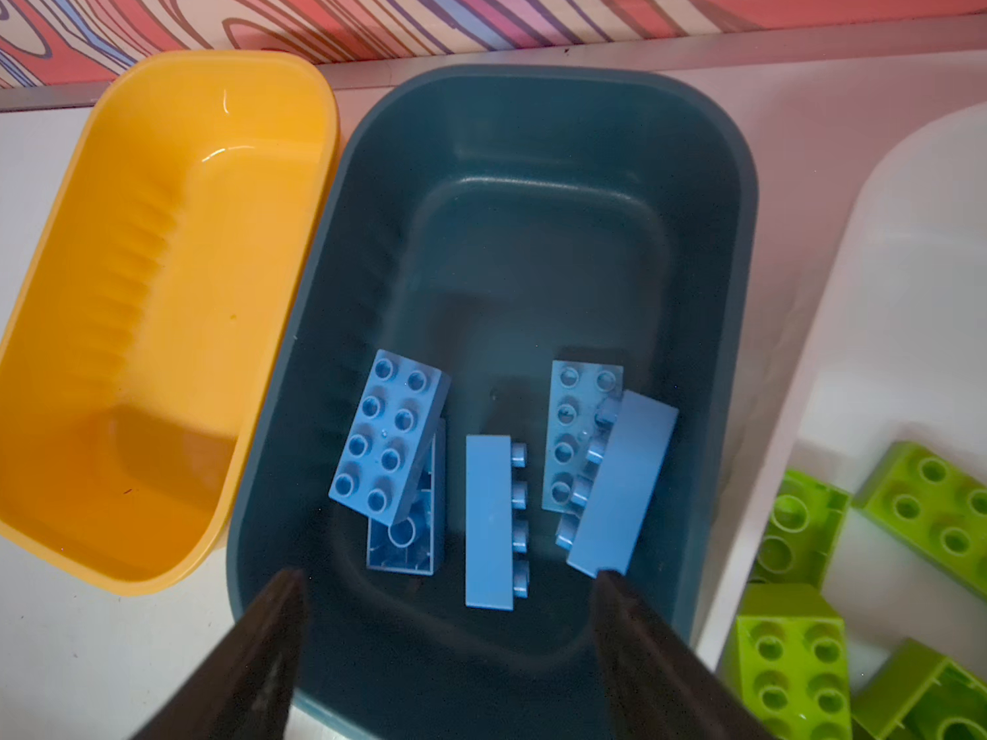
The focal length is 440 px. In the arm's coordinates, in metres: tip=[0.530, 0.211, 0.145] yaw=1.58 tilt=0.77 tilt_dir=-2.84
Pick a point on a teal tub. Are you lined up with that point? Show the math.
Teal tub: at (745, 223)
Spot straight below the gripper: (498, 535)
Error right in the image ~ 0.093 m
Error up in the image ~ 0.099 m
Image right, in the arm's axes = (cos(yaw), sin(yaw)) = (cos(1.58), sin(1.58)) = (-0.009, 1.000)
Image up, in the arm's axes = (-sin(yaw), cos(yaw)) = (-1.000, -0.009)
Move = error right * image right + error up * image up = 0.093 * (-0.009, 1.000) + 0.099 * (-1.000, -0.009) = (-0.100, 0.092) m
New position = tip + move = (0.530, 0.211) + (-0.100, 0.092) = (0.430, 0.303) m
Length of the move = sqrt((-0.100)**2 + 0.092**2) = 0.136 m
Lined up (within 0.02 m)? 0.136 >= 0.02, so no
